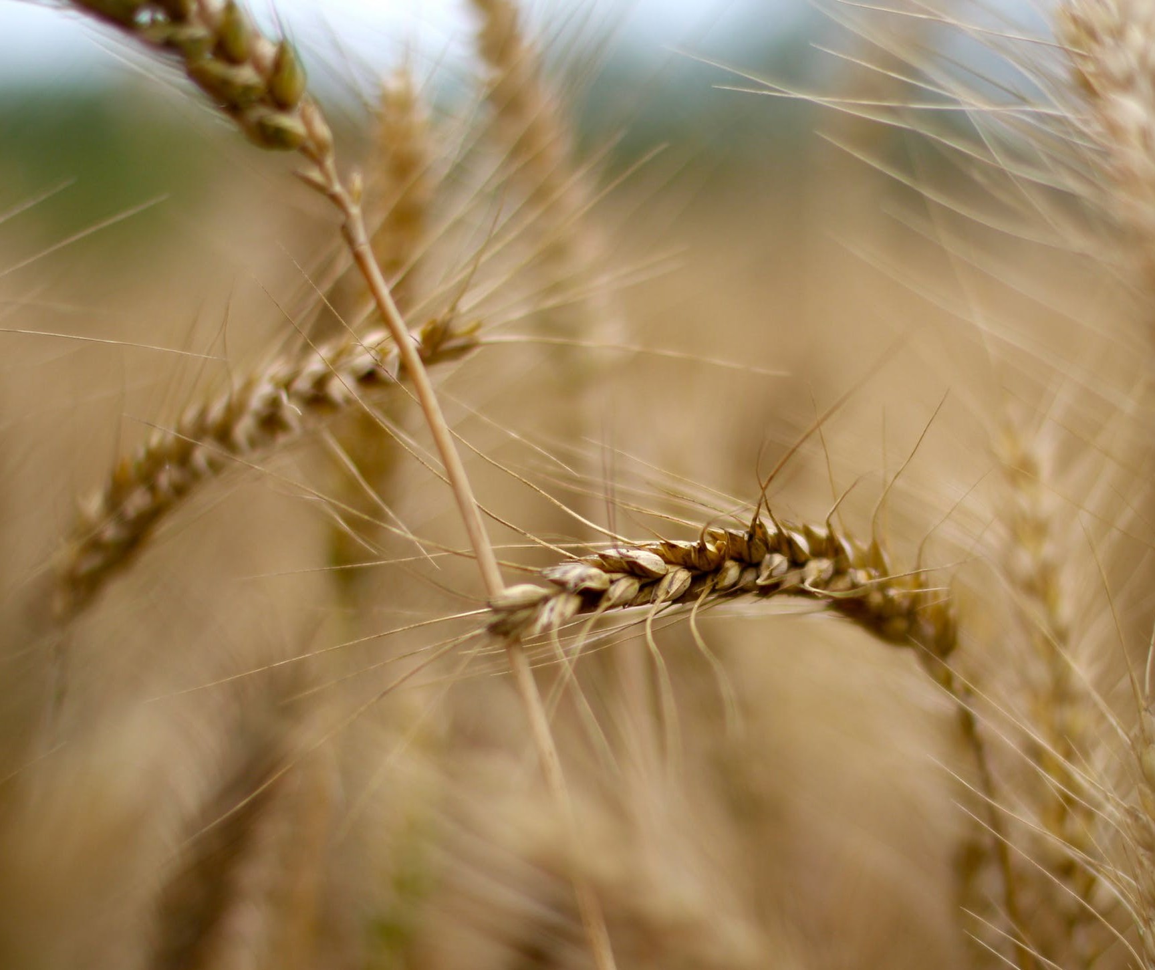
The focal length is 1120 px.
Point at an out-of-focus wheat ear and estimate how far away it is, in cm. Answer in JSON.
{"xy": [350, 299], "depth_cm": 23.7}
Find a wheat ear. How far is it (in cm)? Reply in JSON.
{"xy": [772, 576], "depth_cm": 16.3}
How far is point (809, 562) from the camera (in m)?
0.168
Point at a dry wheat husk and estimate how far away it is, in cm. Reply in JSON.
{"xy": [226, 446], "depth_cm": 19.3}
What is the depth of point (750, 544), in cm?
16.2
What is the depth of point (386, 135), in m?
0.243
